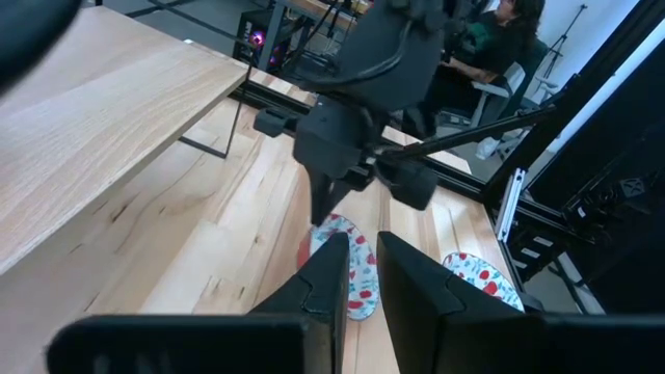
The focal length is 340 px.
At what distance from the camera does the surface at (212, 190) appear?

About 46.1 centimetres from the camera.

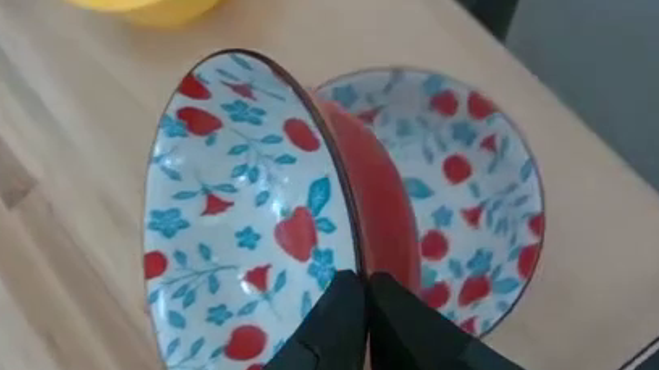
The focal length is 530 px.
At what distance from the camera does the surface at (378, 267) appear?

About 11.1 centimetres from the camera.

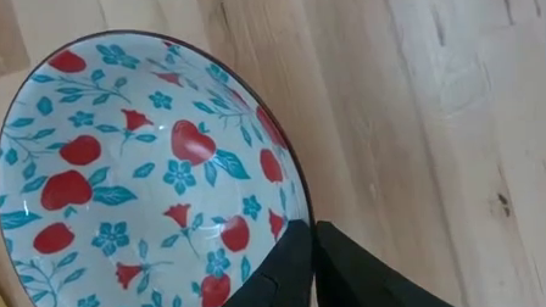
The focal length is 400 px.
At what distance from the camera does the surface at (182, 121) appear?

About 15.9 centimetres from the camera.

